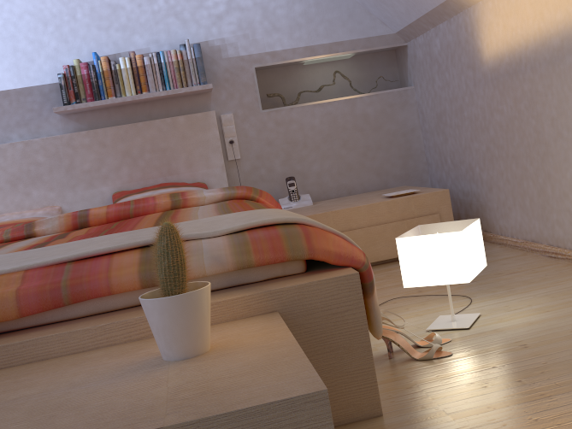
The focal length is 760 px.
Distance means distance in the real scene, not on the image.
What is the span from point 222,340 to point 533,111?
7.29ft

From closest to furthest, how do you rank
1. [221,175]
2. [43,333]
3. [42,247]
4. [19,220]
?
[43,333], [42,247], [19,220], [221,175]

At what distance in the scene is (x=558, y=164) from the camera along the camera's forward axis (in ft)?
10.4

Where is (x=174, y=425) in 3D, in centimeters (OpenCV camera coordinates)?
(-16, 31, 114)

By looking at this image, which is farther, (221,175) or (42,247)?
(221,175)

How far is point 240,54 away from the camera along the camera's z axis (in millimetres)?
4750

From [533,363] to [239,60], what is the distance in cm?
321

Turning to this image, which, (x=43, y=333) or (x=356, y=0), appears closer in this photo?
(x=43, y=333)

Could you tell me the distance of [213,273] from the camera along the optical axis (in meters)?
1.87

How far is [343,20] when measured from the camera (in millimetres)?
4821

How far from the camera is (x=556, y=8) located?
2.95 m

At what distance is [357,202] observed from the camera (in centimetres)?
421

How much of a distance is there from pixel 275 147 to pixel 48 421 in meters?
3.64

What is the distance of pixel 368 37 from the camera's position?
485cm

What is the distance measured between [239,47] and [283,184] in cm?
90

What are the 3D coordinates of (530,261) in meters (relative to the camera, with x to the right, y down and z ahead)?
(1.10, 0.21, 3.35)

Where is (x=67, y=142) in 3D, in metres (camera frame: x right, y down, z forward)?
(-1.28, -0.43, 4.55)

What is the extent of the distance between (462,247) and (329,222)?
159 cm

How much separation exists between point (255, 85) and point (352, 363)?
10.5 ft

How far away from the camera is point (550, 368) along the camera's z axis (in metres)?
1.95

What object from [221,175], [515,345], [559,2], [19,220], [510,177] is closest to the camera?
[515,345]

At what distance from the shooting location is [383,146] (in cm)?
490

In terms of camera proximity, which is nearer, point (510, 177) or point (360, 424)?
point (360, 424)
